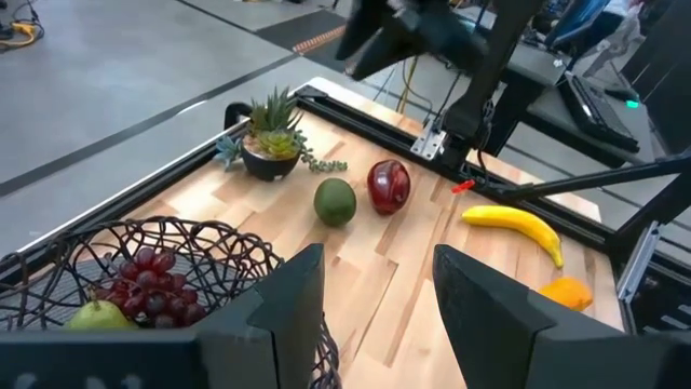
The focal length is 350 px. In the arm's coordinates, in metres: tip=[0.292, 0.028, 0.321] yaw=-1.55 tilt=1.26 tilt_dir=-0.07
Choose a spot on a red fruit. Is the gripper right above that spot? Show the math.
Red fruit: at (147, 279)
Where the gripper would land: below the picture
Gap right in the picture ≈ -0.141 m
Gap up in the picture ≈ 0.136 m
Picture right, in the arm's axes = (cos(yaw), sin(yaw)) = (cos(-1.55), sin(-1.55)) = (0.021, -1.000)
Picture up, in the arm's axes = (-sin(yaw), cos(yaw)) = (1.000, 0.021)
Move = gap right × picture right + gap up × picture up = -0.141 × (0.021, -1.000) + 0.136 × (1.000, 0.021) = (0.133, 0.144) m
New position = tip + move = (0.292, 0.028) + (0.133, 0.144) = (0.425, 0.172) m
Distance to move = √(0.133² + 0.144²) = 0.196 m
Lined up (within 0.02 m)? 0.196 ≥ 0.02, so no
